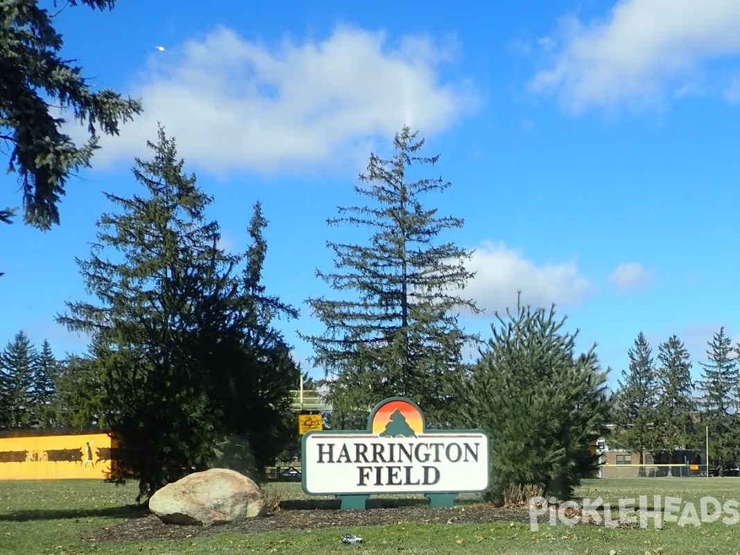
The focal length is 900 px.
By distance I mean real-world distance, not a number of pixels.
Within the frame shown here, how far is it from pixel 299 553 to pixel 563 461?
297 inches

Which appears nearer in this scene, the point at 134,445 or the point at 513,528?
the point at 513,528

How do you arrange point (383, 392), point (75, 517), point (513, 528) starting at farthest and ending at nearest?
1. point (383, 392)
2. point (75, 517)
3. point (513, 528)

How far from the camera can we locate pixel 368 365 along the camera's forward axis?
46.1 m

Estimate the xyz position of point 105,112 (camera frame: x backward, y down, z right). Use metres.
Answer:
(-17.37, -3.20, -5.12)

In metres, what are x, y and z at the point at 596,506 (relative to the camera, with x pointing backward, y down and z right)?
(-19.72, 4.99, 4.93)

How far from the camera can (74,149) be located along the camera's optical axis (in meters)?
16.5

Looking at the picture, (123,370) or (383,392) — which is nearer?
(123,370)

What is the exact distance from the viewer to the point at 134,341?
78.0 ft

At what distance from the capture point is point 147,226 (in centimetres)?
4922

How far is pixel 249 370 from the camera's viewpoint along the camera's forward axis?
20036mm

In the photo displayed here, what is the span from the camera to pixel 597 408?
1916 centimetres

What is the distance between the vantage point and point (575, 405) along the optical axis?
18936 mm

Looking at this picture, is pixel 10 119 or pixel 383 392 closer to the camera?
pixel 10 119

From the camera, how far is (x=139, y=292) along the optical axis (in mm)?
48810

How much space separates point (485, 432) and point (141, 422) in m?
7.29

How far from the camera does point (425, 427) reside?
63.1 feet

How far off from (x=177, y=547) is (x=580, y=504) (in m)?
9.54

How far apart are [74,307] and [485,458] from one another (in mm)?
36309

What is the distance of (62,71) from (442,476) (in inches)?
434

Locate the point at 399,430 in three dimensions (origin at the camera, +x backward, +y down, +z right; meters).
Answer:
(-18.80, 3.19, 0.62)

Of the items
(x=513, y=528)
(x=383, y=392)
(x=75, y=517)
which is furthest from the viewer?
(x=383, y=392)

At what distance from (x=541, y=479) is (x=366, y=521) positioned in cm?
418
